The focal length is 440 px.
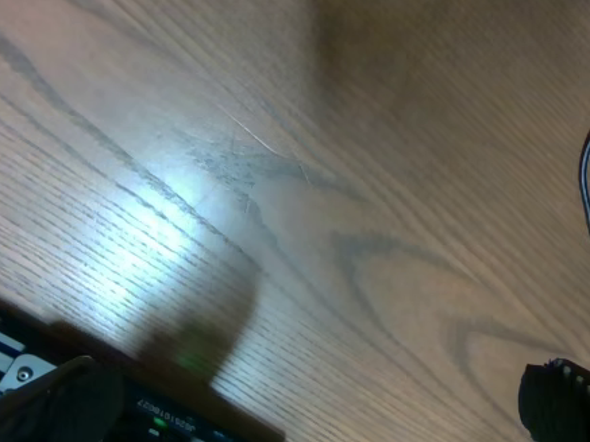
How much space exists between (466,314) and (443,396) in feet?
0.242

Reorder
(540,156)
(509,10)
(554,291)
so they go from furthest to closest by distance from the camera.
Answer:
(554,291) > (540,156) > (509,10)

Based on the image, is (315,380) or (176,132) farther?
(315,380)

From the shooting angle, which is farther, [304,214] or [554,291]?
[554,291]

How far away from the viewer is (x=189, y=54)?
26.4cm

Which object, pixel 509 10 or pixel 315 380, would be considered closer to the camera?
pixel 509 10

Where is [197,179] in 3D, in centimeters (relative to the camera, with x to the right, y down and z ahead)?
(-6.1, -2.6, 28.5)

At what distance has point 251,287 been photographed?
307 mm

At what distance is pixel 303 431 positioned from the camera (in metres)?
0.343

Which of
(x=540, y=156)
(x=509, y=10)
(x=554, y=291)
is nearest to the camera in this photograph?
(x=509, y=10)

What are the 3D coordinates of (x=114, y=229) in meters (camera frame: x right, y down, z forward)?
(-0.117, 0.006, 0.293)

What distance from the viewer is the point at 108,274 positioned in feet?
0.989

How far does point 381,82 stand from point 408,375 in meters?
0.217

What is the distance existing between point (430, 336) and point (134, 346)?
0.708 feet

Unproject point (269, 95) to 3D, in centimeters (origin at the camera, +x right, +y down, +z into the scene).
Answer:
(-1.5, -7.7, 27.1)

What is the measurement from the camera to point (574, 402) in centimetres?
7.5

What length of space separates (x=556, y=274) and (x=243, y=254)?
0.752 feet

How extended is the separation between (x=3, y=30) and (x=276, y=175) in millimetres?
174

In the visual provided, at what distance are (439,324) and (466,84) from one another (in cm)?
17.1

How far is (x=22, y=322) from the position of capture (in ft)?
1.006

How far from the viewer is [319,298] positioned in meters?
0.311

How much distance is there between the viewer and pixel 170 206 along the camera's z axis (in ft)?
0.950

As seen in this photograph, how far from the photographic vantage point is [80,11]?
0.257 meters
